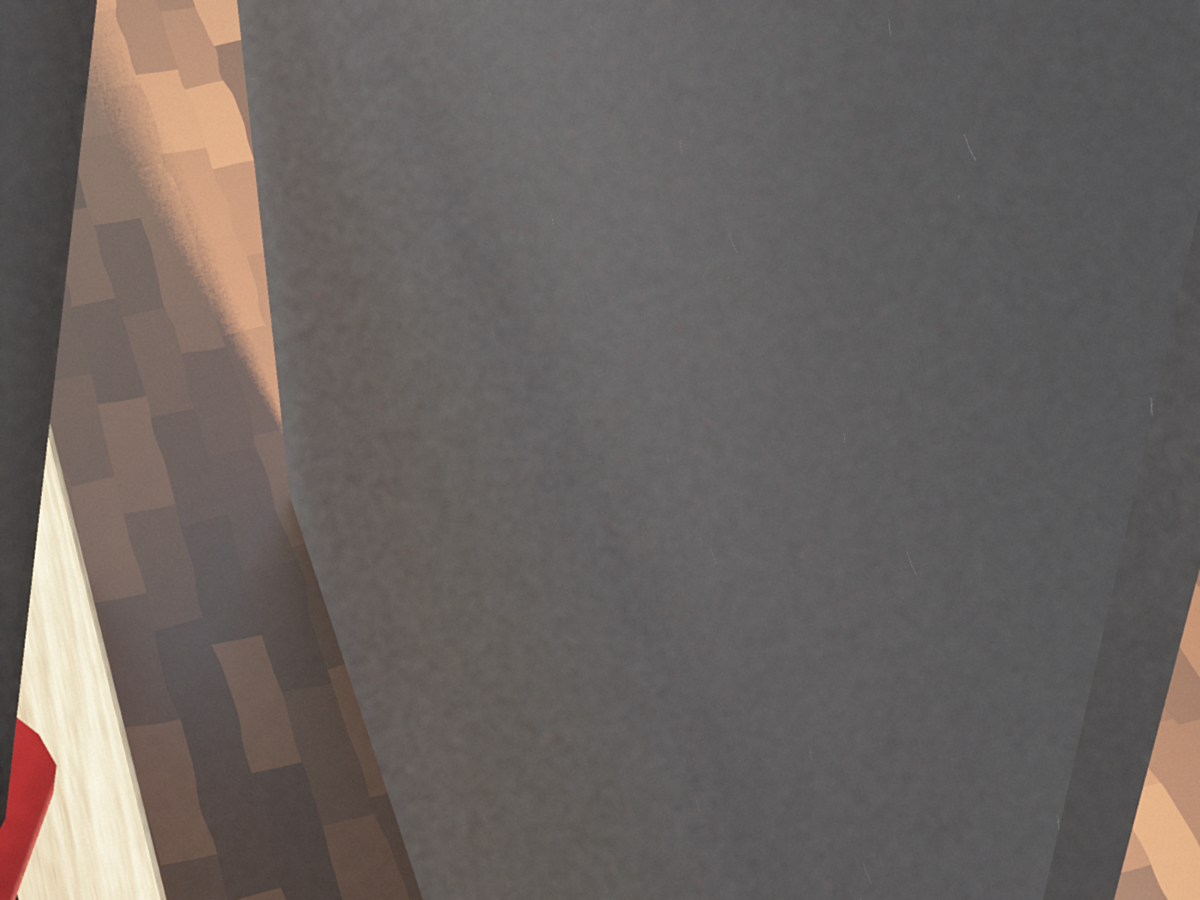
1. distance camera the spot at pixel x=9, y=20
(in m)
0.4 metres.
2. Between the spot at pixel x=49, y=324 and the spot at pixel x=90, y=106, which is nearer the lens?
The spot at pixel x=49, y=324.
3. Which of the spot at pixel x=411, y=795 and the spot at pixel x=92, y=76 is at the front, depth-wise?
The spot at pixel x=411, y=795.
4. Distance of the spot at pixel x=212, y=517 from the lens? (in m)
2.0 metres.
